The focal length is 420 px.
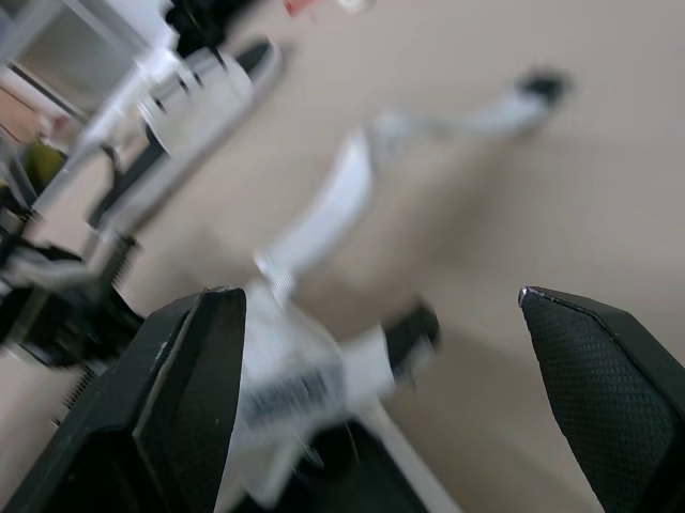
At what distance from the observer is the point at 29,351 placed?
0.720 feet

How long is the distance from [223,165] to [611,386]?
368 millimetres

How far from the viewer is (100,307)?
23.4 cm

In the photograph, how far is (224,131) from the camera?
1.333ft

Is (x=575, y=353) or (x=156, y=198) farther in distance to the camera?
(x=156, y=198)

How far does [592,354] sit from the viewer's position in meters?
0.073

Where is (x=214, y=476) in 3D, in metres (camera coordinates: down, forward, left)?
(0.038, 0.072, 0.023)

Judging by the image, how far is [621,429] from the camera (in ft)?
0.216

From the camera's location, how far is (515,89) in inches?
8.87

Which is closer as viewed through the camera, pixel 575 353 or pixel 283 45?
pixel 575 353

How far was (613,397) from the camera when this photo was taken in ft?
0.222

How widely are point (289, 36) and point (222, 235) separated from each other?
0.832ft

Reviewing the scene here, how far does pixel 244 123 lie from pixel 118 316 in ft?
0.761

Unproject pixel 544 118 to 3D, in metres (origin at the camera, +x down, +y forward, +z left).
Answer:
(-0.071, 0.208, -0.101)

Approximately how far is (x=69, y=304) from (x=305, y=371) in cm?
16.7

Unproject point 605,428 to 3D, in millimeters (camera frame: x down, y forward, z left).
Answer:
(29, 70, -44)

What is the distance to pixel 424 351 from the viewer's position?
0.136 m

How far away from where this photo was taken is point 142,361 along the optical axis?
6.3cm

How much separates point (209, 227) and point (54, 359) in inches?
5.98

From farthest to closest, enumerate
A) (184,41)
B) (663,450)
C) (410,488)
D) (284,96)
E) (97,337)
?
(184,41), (284,96), (97,337), (410,488), (663,450)

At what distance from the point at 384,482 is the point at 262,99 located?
366 millimetres

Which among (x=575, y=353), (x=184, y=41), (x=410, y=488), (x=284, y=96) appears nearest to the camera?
(x=575, y=353)

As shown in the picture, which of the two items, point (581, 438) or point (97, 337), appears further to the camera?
point (97, 337)
